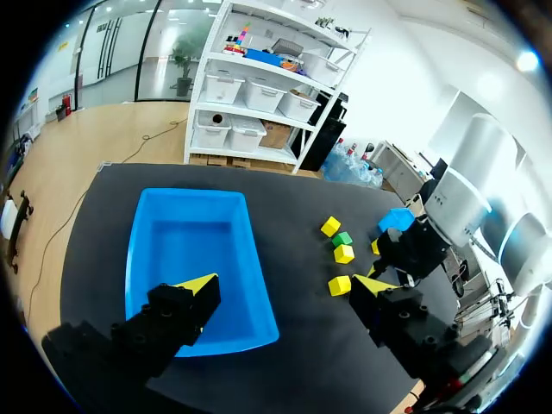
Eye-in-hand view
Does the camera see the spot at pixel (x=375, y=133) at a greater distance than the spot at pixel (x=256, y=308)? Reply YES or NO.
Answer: YES
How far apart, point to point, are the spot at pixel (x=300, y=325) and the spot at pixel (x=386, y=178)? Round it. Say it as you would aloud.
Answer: eleven feet
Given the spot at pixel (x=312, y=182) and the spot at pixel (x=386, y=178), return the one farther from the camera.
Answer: the spot at pixel (x=386, y=178)
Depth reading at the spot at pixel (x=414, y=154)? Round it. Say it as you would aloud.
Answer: nine feet
